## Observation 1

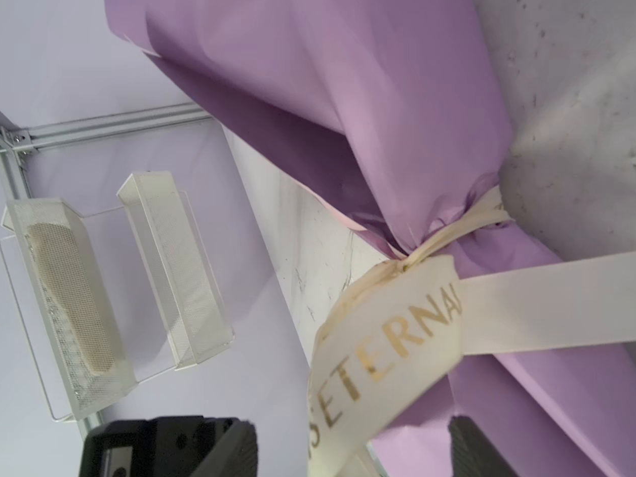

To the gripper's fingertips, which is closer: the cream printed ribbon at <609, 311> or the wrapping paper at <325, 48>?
cream printed ribbon
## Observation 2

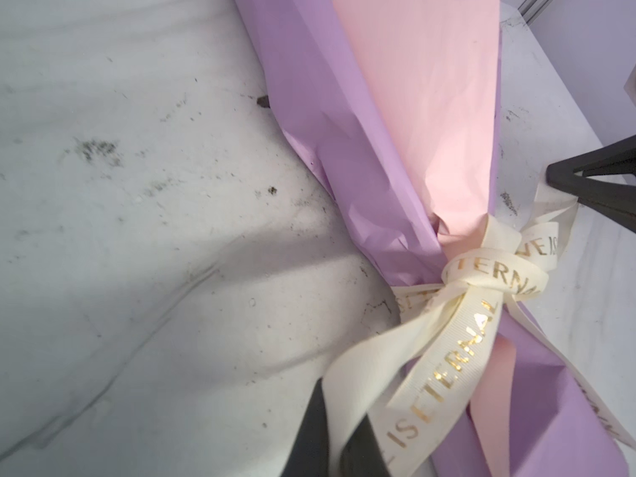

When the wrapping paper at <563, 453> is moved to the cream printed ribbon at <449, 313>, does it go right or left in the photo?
left
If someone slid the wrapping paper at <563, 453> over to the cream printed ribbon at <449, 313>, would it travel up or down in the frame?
up
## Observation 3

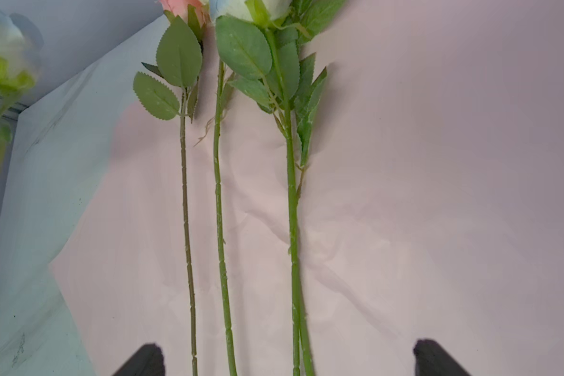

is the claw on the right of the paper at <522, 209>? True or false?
False
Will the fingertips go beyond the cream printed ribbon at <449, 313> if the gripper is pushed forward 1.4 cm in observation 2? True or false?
False
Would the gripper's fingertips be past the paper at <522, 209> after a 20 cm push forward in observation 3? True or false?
True
